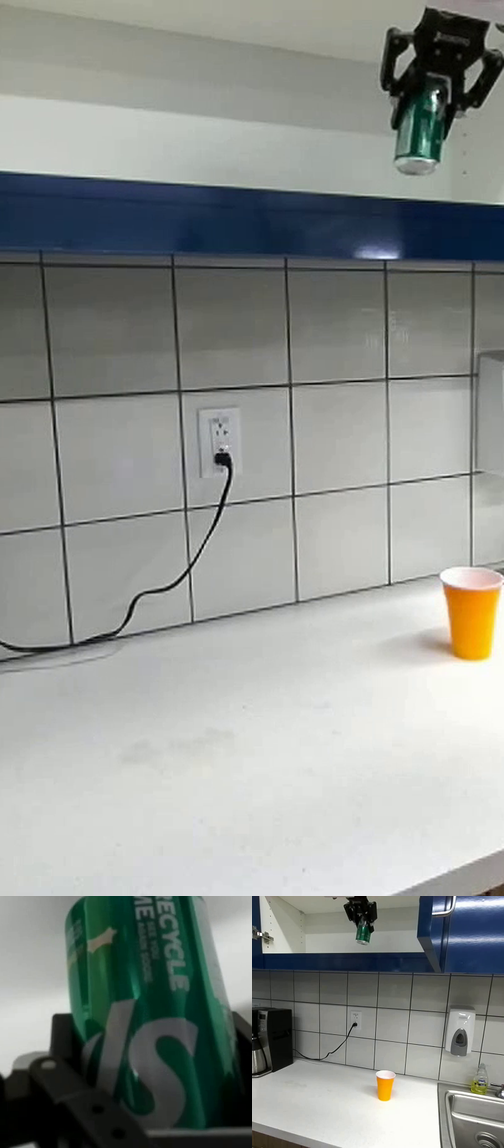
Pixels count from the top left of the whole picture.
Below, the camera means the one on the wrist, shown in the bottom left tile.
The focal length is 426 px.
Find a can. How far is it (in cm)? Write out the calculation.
Pixel: (145, 960)
Endpoints: (75, 1025), (225, 991)
Span in pixels = √((225 - 75)² + (1025 - 991)²) = 154 px
Real span ≈ 5.2 cm
Distance from the camera = focal length × real span / span in pixels = 426 × 5.2 / 154 = 14.4 cm
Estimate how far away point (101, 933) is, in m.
0.15
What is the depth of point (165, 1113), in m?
0.12
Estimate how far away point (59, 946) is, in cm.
24.9
